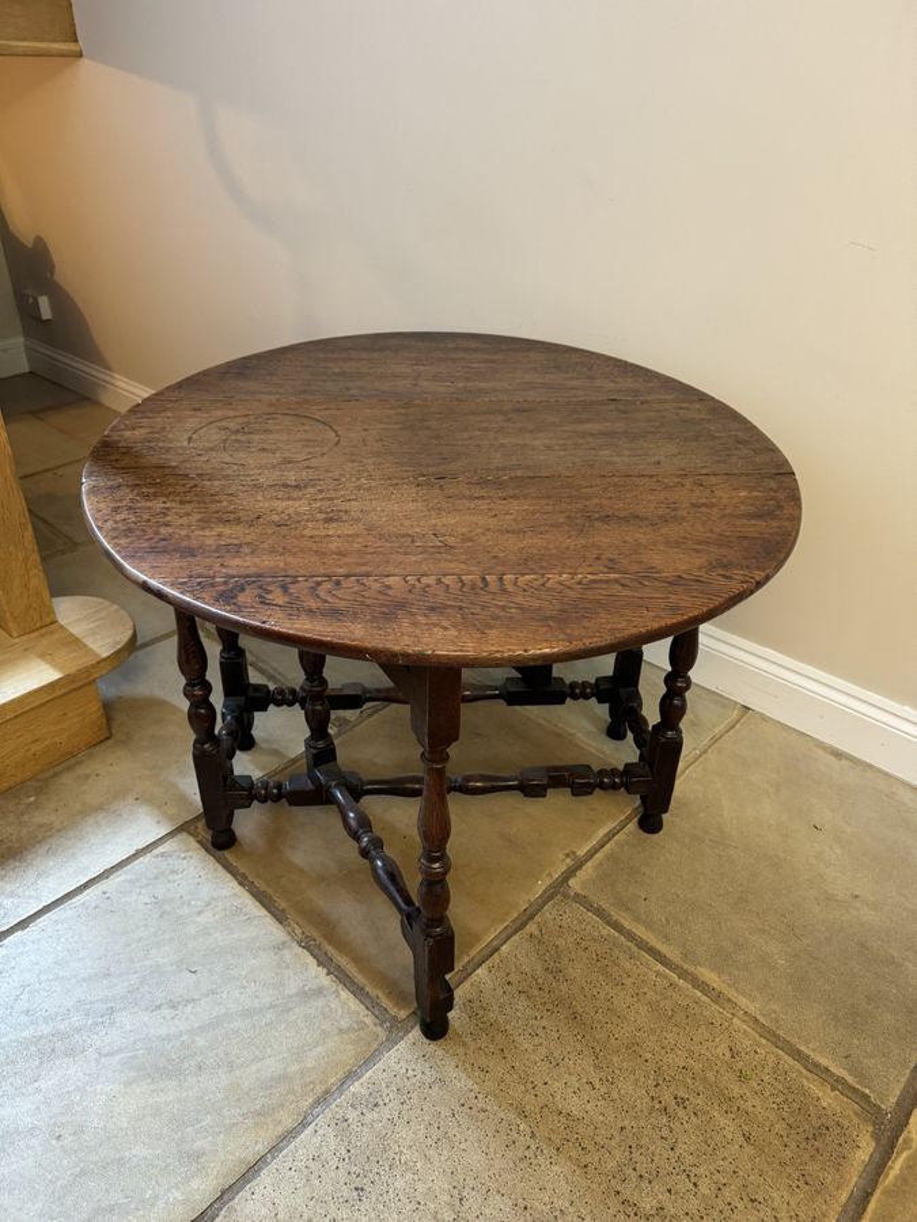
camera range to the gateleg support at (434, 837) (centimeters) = 170
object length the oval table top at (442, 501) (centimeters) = 105
